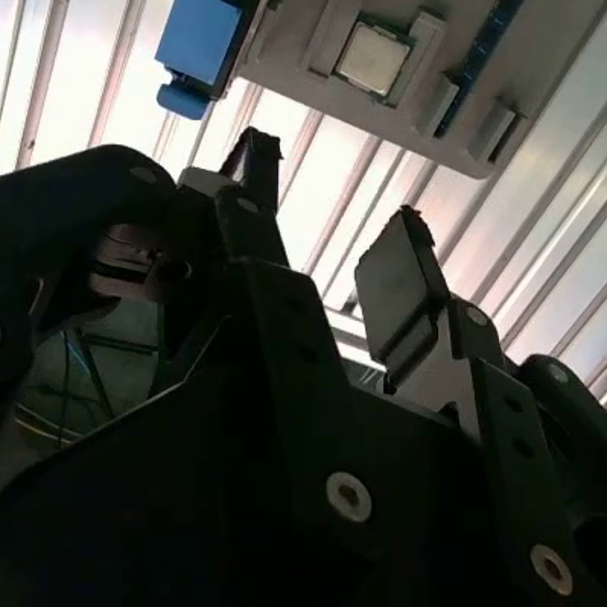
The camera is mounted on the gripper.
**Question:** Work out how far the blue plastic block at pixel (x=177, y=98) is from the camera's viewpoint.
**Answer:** 198 millimetres

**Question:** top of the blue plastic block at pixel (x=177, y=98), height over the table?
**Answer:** 164 millimetres

